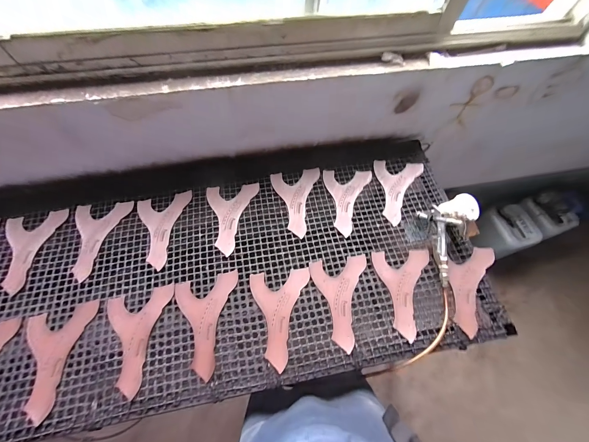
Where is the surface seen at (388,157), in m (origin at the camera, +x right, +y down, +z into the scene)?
(0.303, -0.205, 0.797)

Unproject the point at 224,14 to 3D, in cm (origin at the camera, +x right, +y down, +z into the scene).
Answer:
(-14.6, -42.9, 51.5)

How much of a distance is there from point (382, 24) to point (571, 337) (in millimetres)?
1829

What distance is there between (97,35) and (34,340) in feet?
2.198

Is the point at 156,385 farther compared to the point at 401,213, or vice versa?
the point at 401,213

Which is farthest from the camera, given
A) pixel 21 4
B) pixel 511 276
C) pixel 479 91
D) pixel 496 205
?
pixel 511 276

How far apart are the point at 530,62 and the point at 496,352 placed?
129.3 cm

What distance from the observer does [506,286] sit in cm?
155.3

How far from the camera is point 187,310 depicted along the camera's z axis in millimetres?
588

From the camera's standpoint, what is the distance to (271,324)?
1.904ft

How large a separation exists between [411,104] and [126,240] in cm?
87.9

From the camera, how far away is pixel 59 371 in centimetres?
53.4

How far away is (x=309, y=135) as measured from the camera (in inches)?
30.35

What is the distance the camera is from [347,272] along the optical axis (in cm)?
64.0

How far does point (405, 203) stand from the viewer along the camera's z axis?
732 mm

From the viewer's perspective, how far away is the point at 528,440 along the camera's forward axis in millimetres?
1147

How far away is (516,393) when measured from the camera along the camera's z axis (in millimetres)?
1210

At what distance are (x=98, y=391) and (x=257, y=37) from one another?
32.56 inches

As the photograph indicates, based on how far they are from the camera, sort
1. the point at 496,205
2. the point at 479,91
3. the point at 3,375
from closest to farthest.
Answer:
1. the point at 3,375
2. the point at 479,91
3. the point at 496,205

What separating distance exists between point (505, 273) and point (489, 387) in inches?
27.31

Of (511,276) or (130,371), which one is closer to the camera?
(130,371)

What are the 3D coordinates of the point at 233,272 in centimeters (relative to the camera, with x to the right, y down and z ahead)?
(-15.3, 12.9, 62.5)
